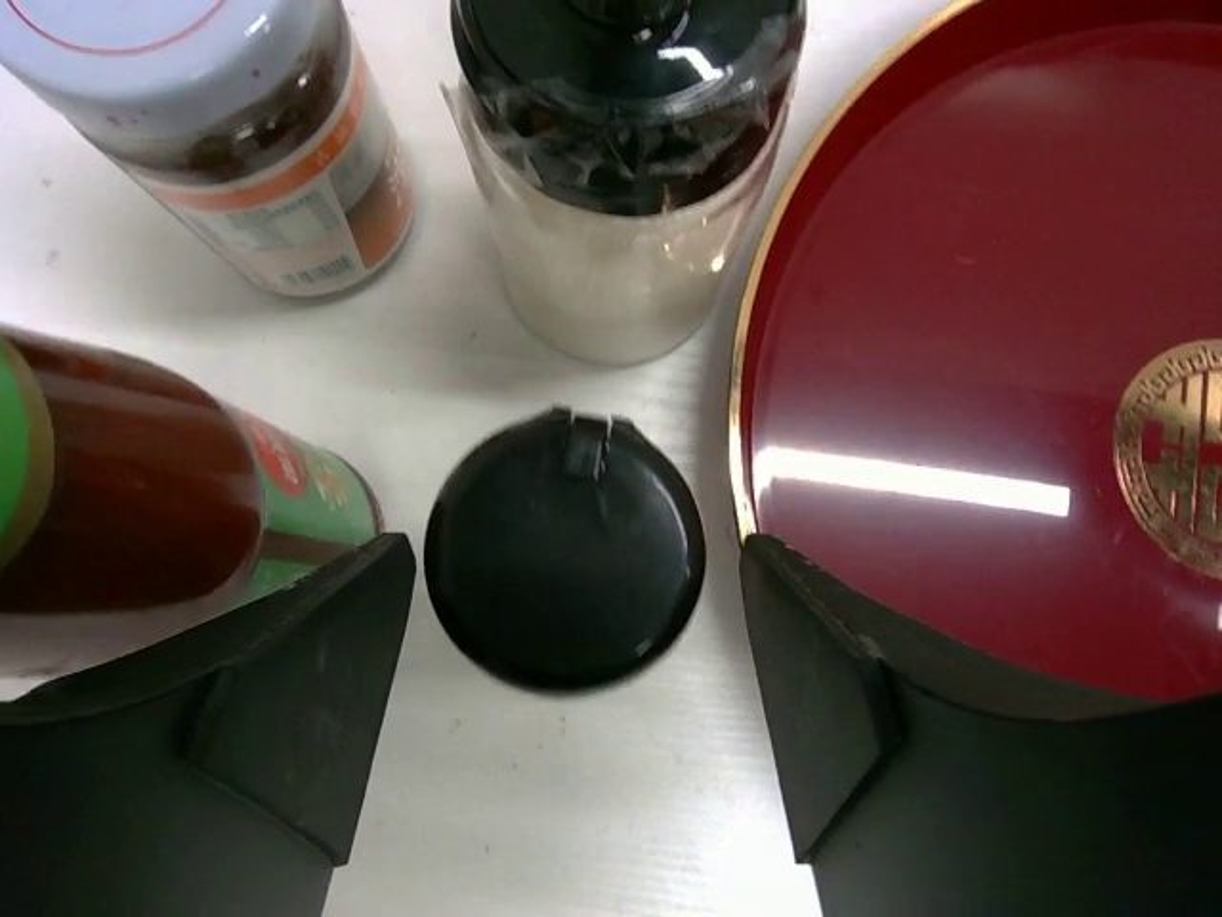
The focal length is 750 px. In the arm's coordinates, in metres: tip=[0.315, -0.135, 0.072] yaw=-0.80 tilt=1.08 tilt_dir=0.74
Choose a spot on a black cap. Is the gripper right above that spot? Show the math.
Black cap: pixel (564, 551)
Where the gripper would land: (573, 552)
Gap right in the picture ≈ -0.002 m
Gap up in the picture ≈ -0.004 m
Picture right, in the arm's axes = (cos(yaw), sin(yaw)) = (cos(-0.80), sin(-0.80)) = (0.697, -0.717)
Picture up, in the arm's axes = (-sin(yaw), cos(yaw)) = (0.717, 0.697)
Move = gap right × picture right + gap up × picture up = -0.002 × (0.697, -0.717) + (-0.004) × (0.717, 0.697) = (-0.004, -0.001) m
Goal = tip + move = (0.315, -0.135) + (-0.004, -0.001) = (0.311, -0.136) m
Length of the move = √((-0.004)² + (-0.001)²) = 0.004 m
Lined up (within 0.02 m)? 0.004 < 0.02, so yes
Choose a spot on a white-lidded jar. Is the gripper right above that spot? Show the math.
White-lidded jar: pixel (231, 134)
Where the gripper would land: (573, 552)
Gap right in the picture ≈ -0.066 m
Gap up in the picture ≈ 0.080 m
Picture right, in the arm's axes = (cos(yaw), sin(yaw)) = (cos(-0.80), sin(-0.80)) = (0.697, -0.717)
Picture up, in the arm's axes = (-sin(yaw), cos(yaw)) = (0.717, 0.697)
Move = gap right × picture right + gap up × picture up = -0.066 × (0.697, -0.717) + 0.080 × (0.717, 0.697) = (0.011, 0.103) m
Goal = tip + move = (0.315, -0.135) + (0.011, 0.103) = (0.326, -0.032) m
Length of the move = √(0.011² + 0.103²) = 0.104 m
Lined up (within 0.02 m)? 0.104 ≥ 0.02, so no
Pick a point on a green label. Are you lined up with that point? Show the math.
Green label: pixel (310, 493)
Where the gripper would land: (573, 552)
Gap right in the picture ≈ -0.055 m
Gap up in the picture ≈ 0.013 m
Picture right, in the arm's axes = (cos(yaw), sin(yaw)) = (cos(-0.80), sin(-0.80)) = (0.697, -0.717)
Picture up, in the arm's axes = (-sin(yaw), cos(yaw)) = (0.717, 0.697)
Move = gap right × picture right + gap up × picture up = -0.055 × (0.697, -0.717) + 0.013 × (0.717, 0.697) = (-0.029, 0.048) m
Goal = tip + move = (0.315, -0.135) + (-0.029, 0.048) = (0.286, -0.087) m
Length of the move = √((-0.029)² + 0.048²) = 0.056 m
Lined up (within 0.02 m)? 0.056 ≥ 0.02, so no
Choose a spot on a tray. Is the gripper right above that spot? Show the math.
Tray: pixel (993, 287)
Where the gripper would land: (573, 552)
Gap right in the picture ≈ 0.128 m
Gap up in the picture ≈ 0.082 m
Picture right, in the arm's axes = (cos(yaw), sin(yaw)) = (cos(-0.80), sin(-0.80)) = (0.697, -0.717)
Picture up, in the arm's axes = (-sin(yaw), cos(yaw)) = (0.717, 0.697)
Move = gap right × picture right + gap up × picture up = 0.128 × (0.697, -0.717) + 0.082 × (0.717, 0.697) = (0.148, -0.035) m
Goal = tip + move = (0.315, -0.135) + (0.148, -0.035) = (0.463, -0.170) m
Length of the move = √(0.148² + (-0.035)²) = 0.152 m
Lined up (within 0.02 m)? 0.152 ≥ 0.02, so no
